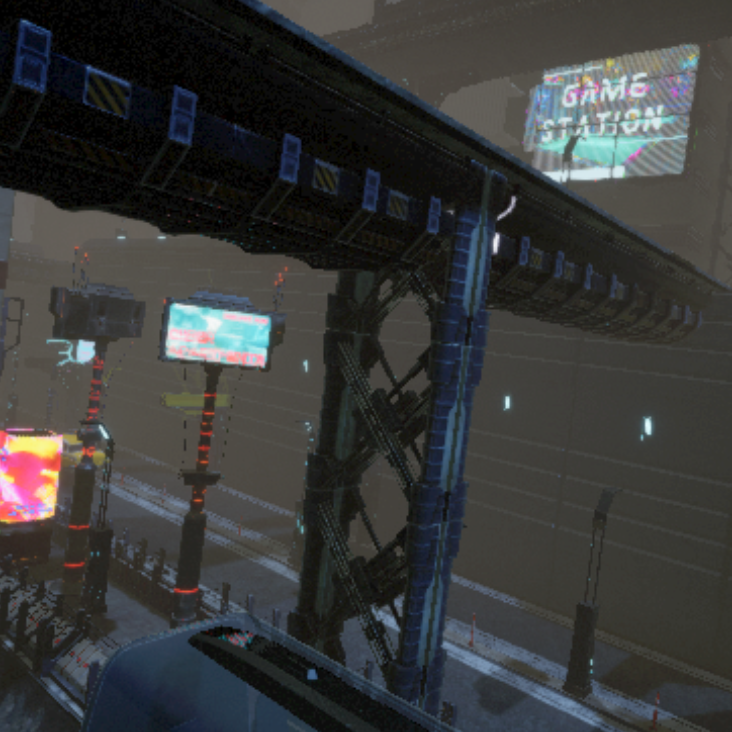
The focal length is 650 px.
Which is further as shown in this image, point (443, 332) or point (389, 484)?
point (389, 484)

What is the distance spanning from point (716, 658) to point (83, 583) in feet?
63.4

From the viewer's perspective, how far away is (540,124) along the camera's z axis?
36.2 metres

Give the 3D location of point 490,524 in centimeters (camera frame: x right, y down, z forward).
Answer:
(501, 623, 2491)

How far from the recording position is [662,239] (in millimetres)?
32310

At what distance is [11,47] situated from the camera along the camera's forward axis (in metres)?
5.93

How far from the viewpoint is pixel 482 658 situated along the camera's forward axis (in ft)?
62.5

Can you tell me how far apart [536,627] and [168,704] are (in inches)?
607

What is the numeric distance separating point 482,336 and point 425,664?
567 centimetres

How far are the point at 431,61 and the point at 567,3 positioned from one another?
8606 mm

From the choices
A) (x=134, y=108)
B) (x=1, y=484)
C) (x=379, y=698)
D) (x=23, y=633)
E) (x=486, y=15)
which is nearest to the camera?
(x=134, y=108)

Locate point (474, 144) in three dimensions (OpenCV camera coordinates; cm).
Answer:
(170, -337, 969)

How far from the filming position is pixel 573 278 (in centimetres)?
1313

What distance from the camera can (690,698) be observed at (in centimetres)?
1721

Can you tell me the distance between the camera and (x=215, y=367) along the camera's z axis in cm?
1734

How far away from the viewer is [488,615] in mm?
22125

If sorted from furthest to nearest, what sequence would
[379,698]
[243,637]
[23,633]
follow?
[23,633]
[379,698]
[243,637]

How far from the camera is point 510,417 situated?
24.8 meters

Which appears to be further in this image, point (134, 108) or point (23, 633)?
point (23, 633)

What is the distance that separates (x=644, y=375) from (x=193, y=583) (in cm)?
1512

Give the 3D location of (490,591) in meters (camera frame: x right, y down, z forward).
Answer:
(4.91, 8.67, 24.43)

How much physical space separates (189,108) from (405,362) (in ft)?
73.6
